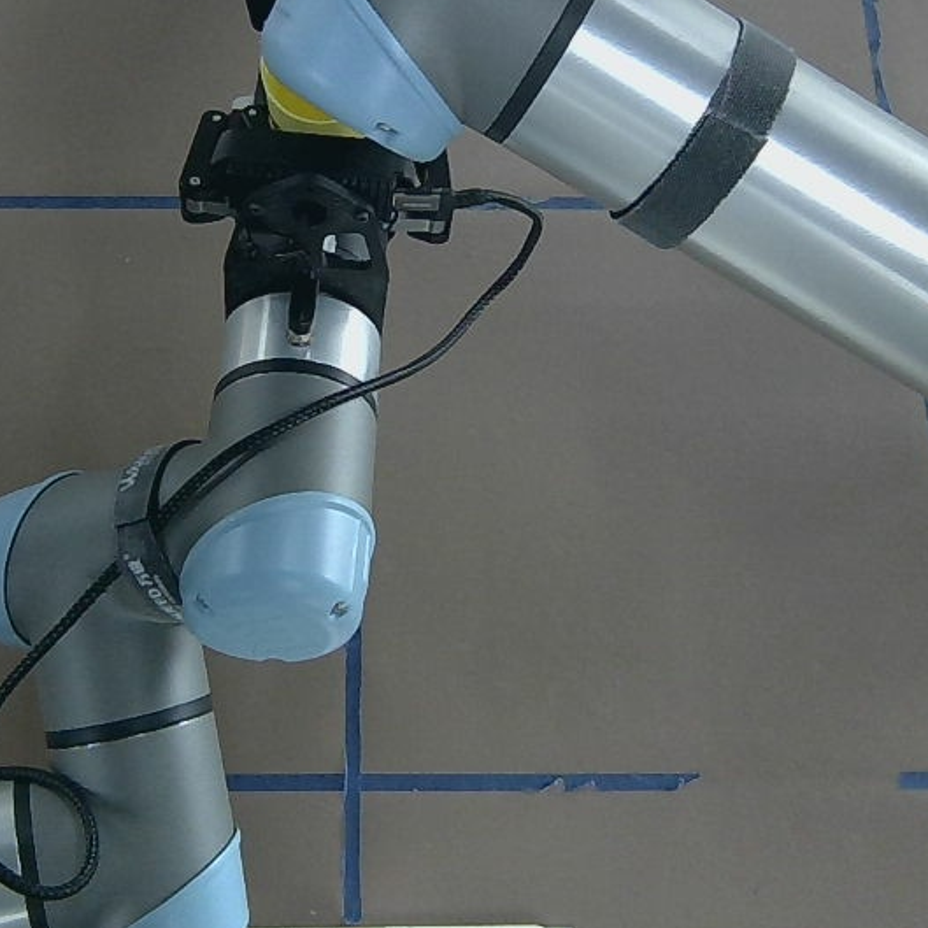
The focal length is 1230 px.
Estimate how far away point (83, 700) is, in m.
0.53
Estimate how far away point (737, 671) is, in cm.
78.5
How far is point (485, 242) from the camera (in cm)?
88.7
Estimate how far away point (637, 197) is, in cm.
40.5
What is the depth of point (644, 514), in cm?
82.0
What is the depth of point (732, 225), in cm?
40.0
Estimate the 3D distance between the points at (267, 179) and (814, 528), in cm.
48.8
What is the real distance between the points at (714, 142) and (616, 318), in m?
0.48
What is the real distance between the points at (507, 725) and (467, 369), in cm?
23.8
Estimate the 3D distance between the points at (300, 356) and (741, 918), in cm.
46.2
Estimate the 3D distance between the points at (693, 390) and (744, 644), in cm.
17.4
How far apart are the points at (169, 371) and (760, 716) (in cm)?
45.0
